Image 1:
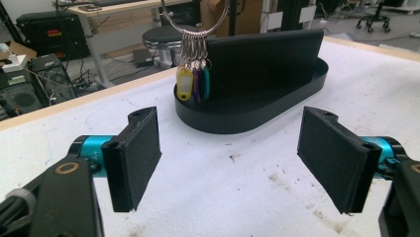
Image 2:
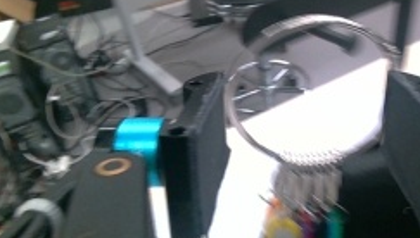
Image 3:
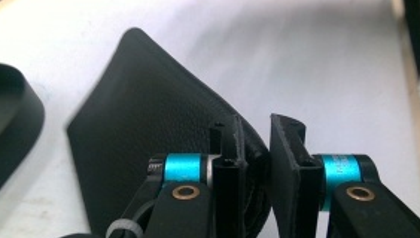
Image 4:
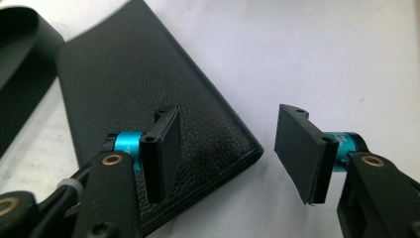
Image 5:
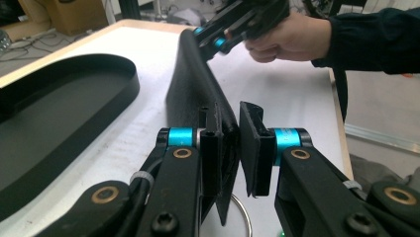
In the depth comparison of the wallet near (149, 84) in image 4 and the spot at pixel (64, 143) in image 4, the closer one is the wallet near (149, 84) in image 4.
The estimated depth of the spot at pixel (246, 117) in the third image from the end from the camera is 24.5 centimetres.
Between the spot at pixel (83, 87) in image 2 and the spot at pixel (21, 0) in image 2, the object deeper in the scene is the spot at pixel (21, 0) in image 2.
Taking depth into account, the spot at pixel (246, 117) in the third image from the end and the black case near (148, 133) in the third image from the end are 8.9 centimetres apart.
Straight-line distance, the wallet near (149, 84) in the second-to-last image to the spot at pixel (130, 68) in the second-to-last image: 3.0 centimetres.
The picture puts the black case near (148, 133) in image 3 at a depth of 18.2 centimetres.
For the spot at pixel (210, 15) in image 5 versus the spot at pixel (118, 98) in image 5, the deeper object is the spot at pixel (210, 15) in image 5.
